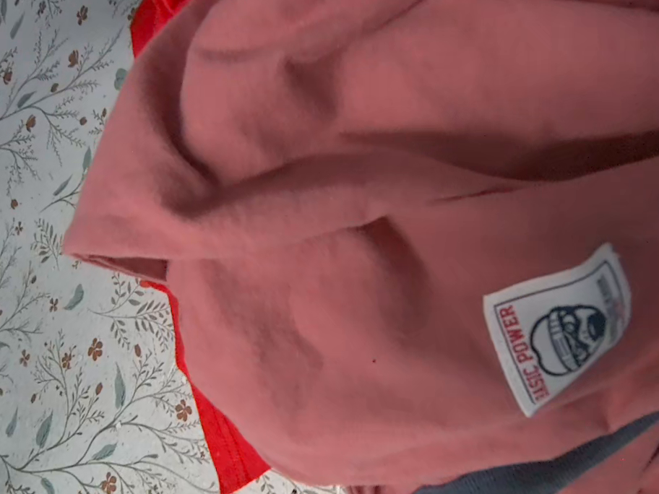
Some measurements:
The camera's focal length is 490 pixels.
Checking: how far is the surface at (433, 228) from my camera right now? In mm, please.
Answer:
143
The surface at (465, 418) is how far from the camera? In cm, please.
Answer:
14.8
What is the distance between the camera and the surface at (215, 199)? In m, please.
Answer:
0.149
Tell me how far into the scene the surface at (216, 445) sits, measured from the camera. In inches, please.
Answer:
12.4
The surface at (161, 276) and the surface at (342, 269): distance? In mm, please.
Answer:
67
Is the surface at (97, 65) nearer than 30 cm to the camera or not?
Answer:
Nope.
